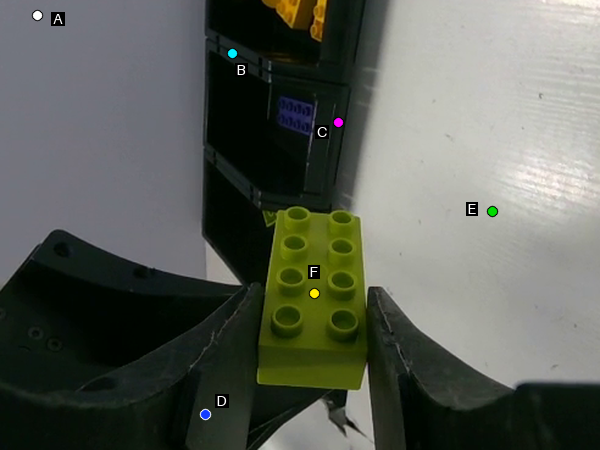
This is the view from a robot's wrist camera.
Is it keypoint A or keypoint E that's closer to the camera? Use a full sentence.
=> Comparing keypoint A with keypoint E, the nearer to the camera is keypoint E.
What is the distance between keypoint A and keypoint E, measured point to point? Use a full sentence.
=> Keypoint A and keypoint E are 58.1 centimetres apart.
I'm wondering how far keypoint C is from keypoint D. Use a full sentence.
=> The distance of keypoint D from keypoint C is about 36.8 centimetres.
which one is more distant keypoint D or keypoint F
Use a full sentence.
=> Of the two, keypoint D and keypoint F, the farther is keypoint F.
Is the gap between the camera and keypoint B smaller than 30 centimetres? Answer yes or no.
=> no
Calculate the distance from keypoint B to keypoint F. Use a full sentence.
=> Taking depth into account, keypoint B and keypoint F are 36.1 centimetres apart.
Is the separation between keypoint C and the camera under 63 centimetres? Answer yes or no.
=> yes
